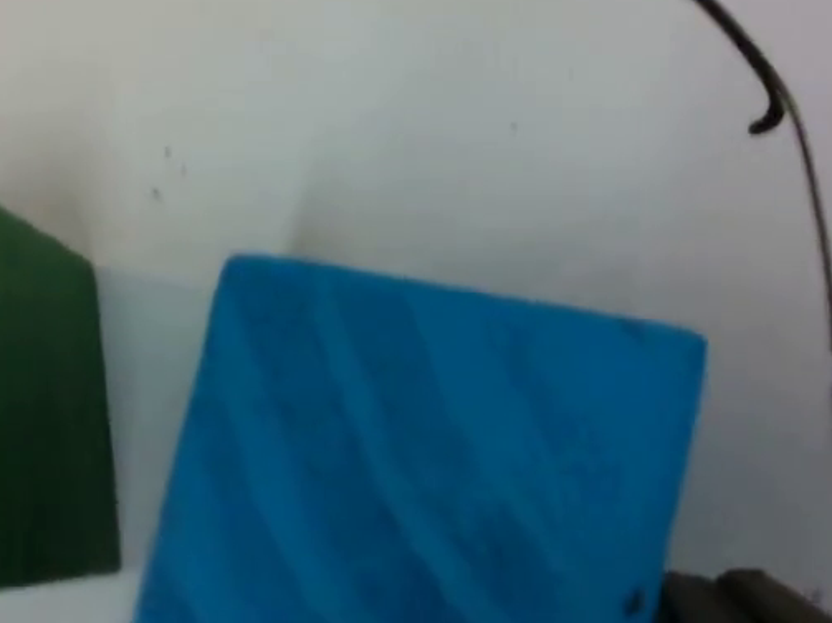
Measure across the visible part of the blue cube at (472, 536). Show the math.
Real span ~ 4.9 cm
Opposite edges: (169, 483), (662, 570)
Span in pixels = sqrt((662 - 169)**2 + (570 - 483)**2) = 501 px
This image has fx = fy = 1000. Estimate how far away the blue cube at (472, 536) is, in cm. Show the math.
Distance from the camera = focal length * real span / span in pixels = 1000 * 4.9 / 501 = 9.8 cm
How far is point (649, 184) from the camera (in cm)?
15.4
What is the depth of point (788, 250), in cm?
15.0
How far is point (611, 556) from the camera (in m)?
0.096
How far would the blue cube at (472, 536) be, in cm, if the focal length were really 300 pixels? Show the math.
Distance from the camera = focal length * real span / span in pixels = 300 * 4.9 / 501 = 2.9 cm
